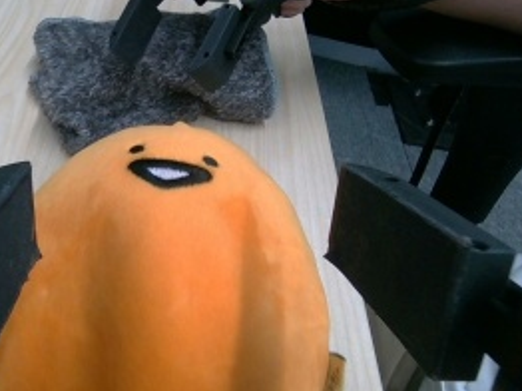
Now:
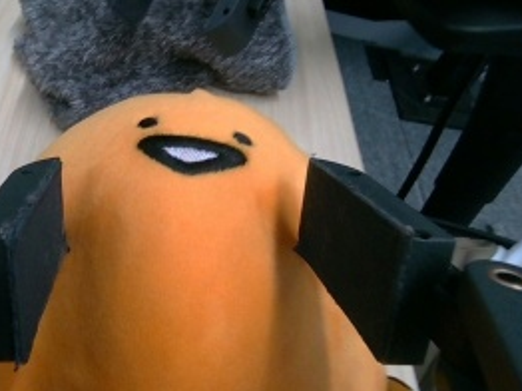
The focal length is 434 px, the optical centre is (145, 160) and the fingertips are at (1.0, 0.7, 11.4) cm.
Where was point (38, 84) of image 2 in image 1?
[50, 116]
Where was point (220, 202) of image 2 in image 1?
[188, 207]
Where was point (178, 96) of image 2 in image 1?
[162, 128]
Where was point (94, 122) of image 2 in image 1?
[95, 149]
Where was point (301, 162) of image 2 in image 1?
[262, 180]
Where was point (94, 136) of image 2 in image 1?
[94, 160]
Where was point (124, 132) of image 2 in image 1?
[118, 157]
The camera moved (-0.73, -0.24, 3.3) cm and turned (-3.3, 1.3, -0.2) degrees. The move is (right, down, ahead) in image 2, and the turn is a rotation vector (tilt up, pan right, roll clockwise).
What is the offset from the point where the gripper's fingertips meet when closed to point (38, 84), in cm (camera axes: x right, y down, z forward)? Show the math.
Match in image 1: (50, 116)
Lens distortion: small
With the camera's turn undone = (50, 116) rotated by (3.3, -1.3, 0.2) degrees = (39, 90)
Parallax in y = 90 − 84 = 6 px, too small to triangulate
Depth ≈ 23.7 cm
Right of the camera = (x − centre x) × depth ÷ focal length = (38 − 145) × 23.7 ÷ 434 = -5.8 cm
Down from the camera = (y − centre y) × depth ÷ focal length = (84 − 160) × 23.7 ÷ 434 = -4.2 cm
From the fingertips = (right, down, depth) − fingertips = (-5.8, -4.2, 23.7) − (1.0, 0.7, 11.4) = (-6.8, -4.9, 12.3) cm
Between the fingers? no
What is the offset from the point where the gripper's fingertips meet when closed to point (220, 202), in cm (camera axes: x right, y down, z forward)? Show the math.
Match in image 1: (188, 207)
Lens distortion: small
With the camera's turn undone = (188, 207) rotated by (3.3, -1.3, 0.2) degrees = (178, 182)
Parallax in x = 178 − 220 = -42 px
Pixels from centre = 178 − 145 = 33 px
Depth = (focal length × move right − pixels from centre × move ahead) ÷ parallax = (434 × (-0.73) − 33 × 3.3) ÷ (-42) = (-316.82 − 108.9) ÷ (-42) = -425.72 ÷ (-42) = 10.1 cm
Right of the camera = (x − centre x) × depth ÷ focal length = (220 − 145) × 10.1 ÷ 434 = 1.7 cm
Down from the camera = (y − centre y) × depth ÷ focal length = (202 − 160) × 10.1 ÷ 434 = 1.0 cm
From the fingertips = (right, down, depth) − fingertips = (1.7, 1.0, 10.1) − (1.0, 0.7, 11.4) = (0.7, 0.3, -1.3) cm
Between the fingers? yes
